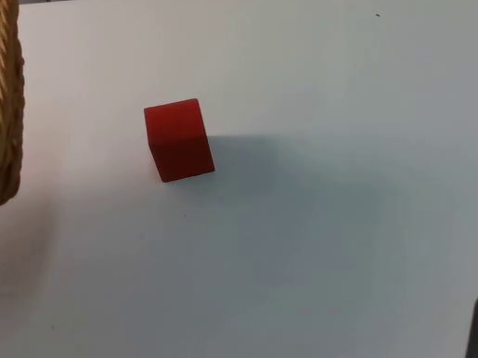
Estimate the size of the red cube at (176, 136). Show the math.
True size ≈ 6.6 cm
Endpoints: (169, 104), (186, 177)
Apparent size = √((186 − 169)² + (177 − 104)²) = 75 px
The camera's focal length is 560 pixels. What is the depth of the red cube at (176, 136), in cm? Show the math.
Distance from the camera = focal length × true size ÷ apparent size = 560 × 6.6 ÷ 75 = 49.3 cm
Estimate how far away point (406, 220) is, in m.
0.466
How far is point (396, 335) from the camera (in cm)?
39.7
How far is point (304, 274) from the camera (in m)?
0.435
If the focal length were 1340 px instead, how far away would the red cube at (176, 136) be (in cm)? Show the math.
Distance from the camera = focal length × true size ÷ apparent size = 1340 × 6.6 ÷ 75 = 117.9 cm
